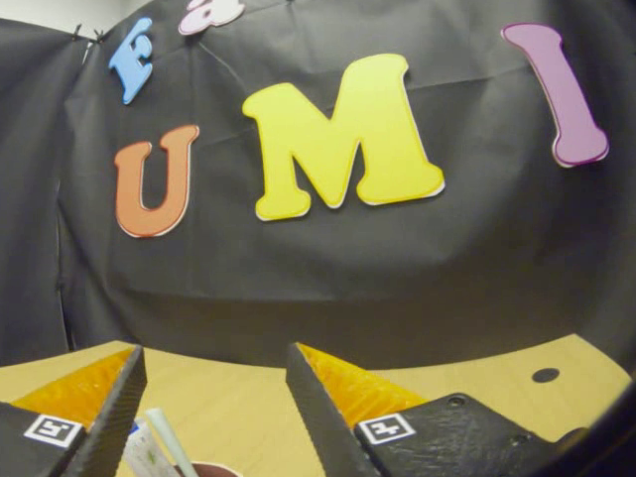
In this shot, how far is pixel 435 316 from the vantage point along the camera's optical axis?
558 millimetres

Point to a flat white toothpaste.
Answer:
[154, 468]

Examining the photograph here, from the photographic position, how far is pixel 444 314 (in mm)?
554

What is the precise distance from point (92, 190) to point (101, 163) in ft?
0.405

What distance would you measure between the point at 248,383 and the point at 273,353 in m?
0.095

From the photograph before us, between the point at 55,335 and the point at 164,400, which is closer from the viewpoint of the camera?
the point at 164,400

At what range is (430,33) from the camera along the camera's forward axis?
54.8 centimetres

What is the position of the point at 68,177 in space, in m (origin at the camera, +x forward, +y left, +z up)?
(0.936, 0.947, 0.261)

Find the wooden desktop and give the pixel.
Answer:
(476, 387)

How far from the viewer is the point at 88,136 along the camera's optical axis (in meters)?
0.944

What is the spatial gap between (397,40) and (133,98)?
90.2 cm

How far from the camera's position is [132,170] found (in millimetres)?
837

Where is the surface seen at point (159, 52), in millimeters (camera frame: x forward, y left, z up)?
(853, 518, 764)

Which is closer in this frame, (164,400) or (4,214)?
(164,400)

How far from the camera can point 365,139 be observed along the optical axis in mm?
605

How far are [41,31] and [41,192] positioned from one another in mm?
1077

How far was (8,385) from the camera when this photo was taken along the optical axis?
391 millimetres

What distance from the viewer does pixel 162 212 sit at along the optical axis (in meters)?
0.788
